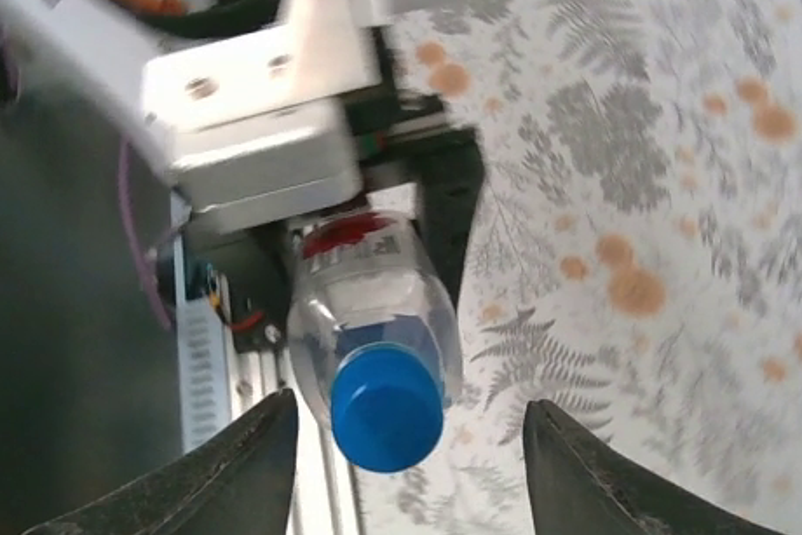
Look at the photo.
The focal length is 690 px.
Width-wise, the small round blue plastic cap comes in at 0.03 m.
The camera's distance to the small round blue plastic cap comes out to 0.18 m.
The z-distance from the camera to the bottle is 0.19 m.
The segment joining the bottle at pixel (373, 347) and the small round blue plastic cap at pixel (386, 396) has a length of 0.02 m.
